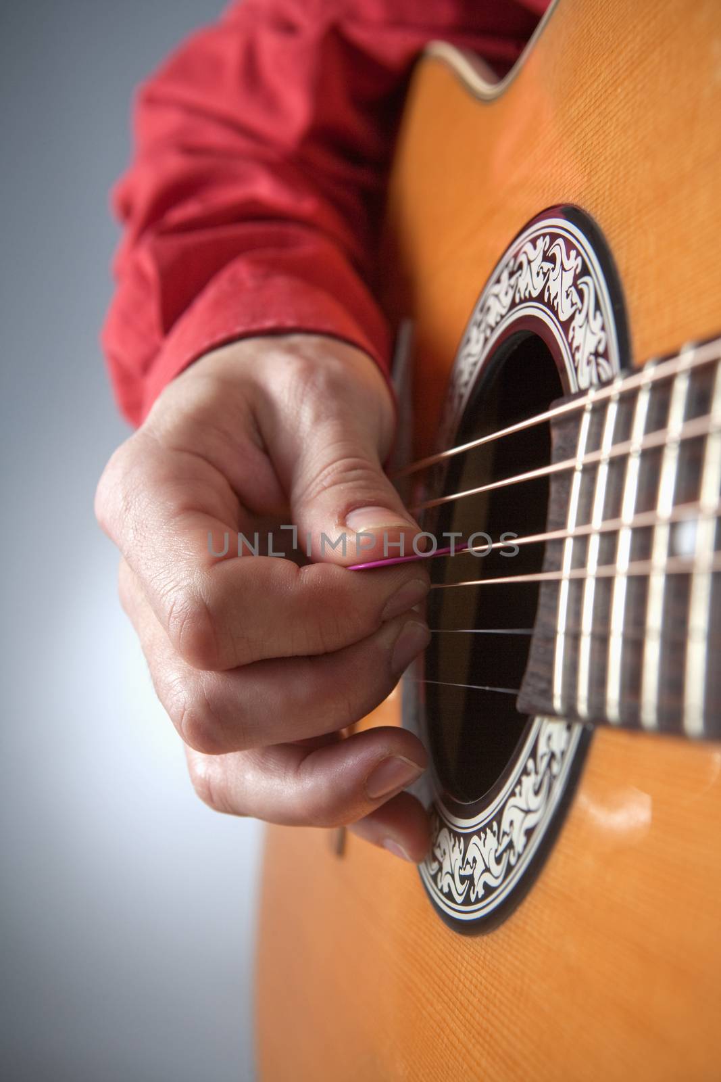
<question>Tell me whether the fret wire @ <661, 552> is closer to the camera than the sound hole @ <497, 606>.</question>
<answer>yep</answer>
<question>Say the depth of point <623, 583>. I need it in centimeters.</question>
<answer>15.9 cm</answer>
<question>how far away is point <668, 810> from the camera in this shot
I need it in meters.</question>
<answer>0.158 m</answer>
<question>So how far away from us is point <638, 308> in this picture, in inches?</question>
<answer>6.9 in</answer>
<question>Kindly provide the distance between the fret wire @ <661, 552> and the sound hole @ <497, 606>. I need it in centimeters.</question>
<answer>7.9 cm</answer>
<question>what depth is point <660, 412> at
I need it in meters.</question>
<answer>0.155 m</answer>
